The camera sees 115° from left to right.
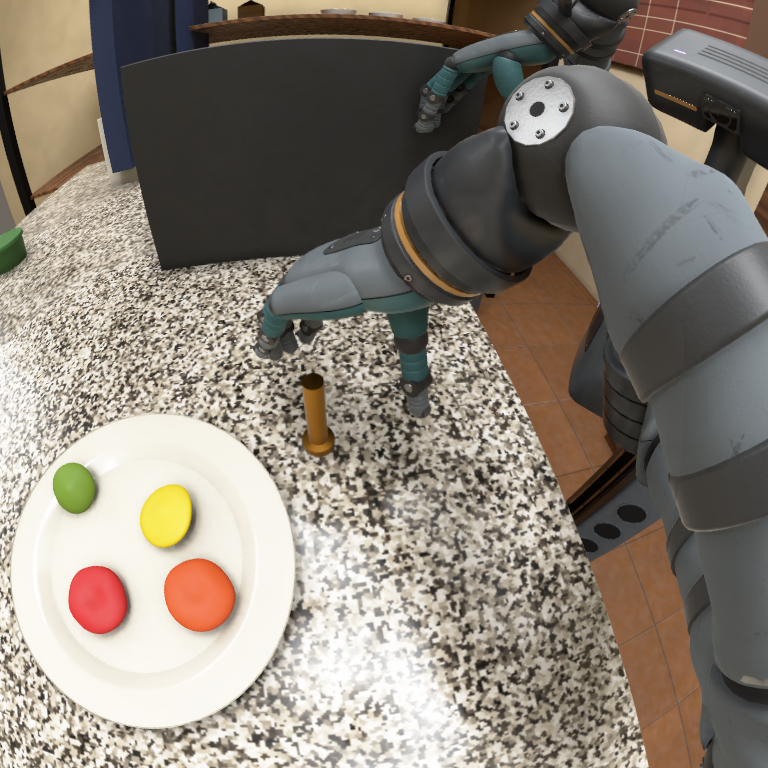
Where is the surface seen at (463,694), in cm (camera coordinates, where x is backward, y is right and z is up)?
(-19.5, 5.4, -21.0)

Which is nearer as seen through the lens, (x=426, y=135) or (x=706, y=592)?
(x=706, y=592)

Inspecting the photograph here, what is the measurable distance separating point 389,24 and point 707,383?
5.989 ft

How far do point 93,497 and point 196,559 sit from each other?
0.119m

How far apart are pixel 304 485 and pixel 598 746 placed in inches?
12.56

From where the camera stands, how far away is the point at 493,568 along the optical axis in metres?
0.259

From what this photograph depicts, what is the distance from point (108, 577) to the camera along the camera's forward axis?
0.203 meters

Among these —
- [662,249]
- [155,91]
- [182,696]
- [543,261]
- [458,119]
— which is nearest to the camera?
[662,249]

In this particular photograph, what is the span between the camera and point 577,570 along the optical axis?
257 mm

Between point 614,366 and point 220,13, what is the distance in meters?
2.166

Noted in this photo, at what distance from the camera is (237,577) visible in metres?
0.234

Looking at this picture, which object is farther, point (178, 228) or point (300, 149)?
point (178, 228)

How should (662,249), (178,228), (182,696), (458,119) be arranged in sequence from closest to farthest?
(662,249)
(182,696)
(458,119)
(178,228)

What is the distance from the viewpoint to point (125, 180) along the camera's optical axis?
751mm

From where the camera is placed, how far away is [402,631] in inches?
8.86

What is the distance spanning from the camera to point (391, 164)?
435 millimetres

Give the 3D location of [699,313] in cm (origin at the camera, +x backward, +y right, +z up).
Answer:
(-5.9, 6.5, 1.5)

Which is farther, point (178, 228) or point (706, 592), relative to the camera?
point (178, 228)

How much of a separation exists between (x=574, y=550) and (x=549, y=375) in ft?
5.354

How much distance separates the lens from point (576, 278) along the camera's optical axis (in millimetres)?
2432

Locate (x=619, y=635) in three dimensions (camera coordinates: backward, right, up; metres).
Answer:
(-0.958, 0.825, -0.881)

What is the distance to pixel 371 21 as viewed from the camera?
3.370 ft

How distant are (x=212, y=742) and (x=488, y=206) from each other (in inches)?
13.05
